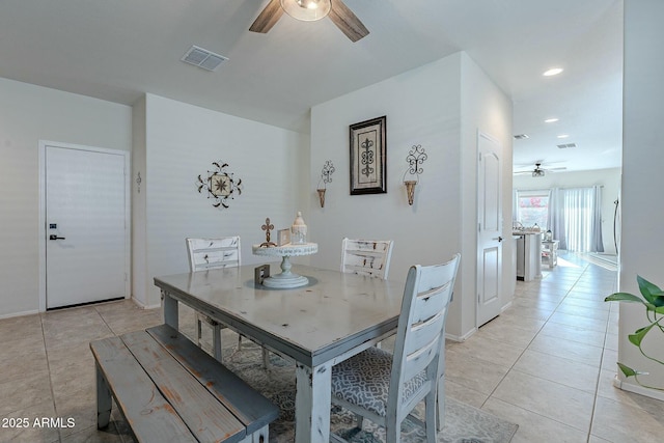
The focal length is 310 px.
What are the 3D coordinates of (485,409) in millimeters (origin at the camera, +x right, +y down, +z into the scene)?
(874, 1073, 1771)

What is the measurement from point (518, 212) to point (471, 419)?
11.5 m

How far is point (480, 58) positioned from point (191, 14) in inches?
97.4

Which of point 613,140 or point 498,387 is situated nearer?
point 498,387

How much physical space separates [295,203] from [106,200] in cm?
266

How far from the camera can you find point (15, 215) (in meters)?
3.38

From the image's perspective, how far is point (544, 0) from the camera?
2.11 meters

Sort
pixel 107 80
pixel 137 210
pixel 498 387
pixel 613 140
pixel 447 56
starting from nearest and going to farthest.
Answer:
pixel 498 387
pixel 447 56
pixel 107 80
pixel 137 210
pixel 613 140

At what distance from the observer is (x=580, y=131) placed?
5434 millimetres

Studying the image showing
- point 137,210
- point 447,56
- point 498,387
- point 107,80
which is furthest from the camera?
point 137,210

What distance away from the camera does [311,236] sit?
418 centimetres

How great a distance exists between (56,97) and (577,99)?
633cm

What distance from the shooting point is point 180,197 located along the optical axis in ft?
12.9

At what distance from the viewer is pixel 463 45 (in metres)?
2.62

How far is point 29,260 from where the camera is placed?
3.47 m

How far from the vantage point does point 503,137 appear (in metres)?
3.65

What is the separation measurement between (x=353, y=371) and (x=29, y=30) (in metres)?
3.45

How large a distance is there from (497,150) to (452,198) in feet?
3.82

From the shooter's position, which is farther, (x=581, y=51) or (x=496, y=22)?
(x=581, y=51)

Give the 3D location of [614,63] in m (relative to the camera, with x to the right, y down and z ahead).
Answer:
(2.77, -1.55, 3.04)

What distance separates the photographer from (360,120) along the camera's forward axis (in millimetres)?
3504

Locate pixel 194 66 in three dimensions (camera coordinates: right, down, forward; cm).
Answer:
(-135, -151, 304)

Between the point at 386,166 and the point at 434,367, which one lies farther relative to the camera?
the point at 386,166
